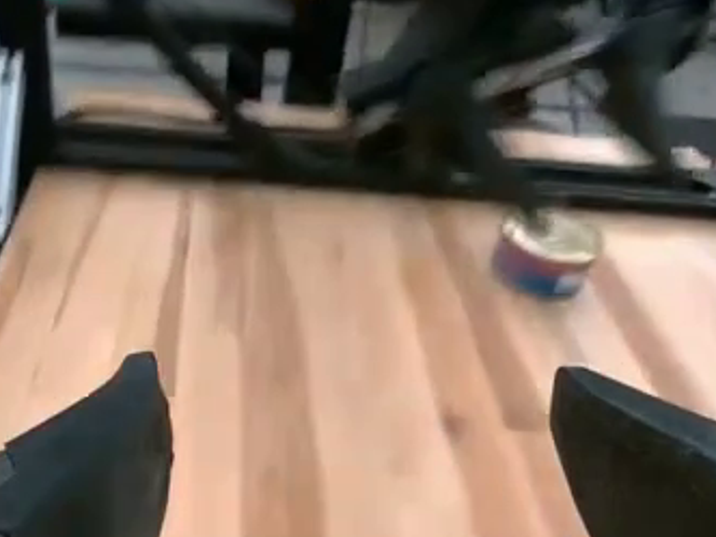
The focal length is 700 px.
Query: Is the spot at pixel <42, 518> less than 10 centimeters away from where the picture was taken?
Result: yes
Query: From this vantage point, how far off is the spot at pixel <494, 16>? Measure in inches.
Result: roughly 12.8 inches
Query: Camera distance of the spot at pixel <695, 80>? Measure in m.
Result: roughly 3.845 meters
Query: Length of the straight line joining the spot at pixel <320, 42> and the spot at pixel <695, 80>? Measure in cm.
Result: roughly 355.6 centimeters
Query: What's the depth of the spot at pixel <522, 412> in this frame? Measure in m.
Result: roughly 0.487 meters
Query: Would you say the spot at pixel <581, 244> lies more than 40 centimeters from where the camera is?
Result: yes
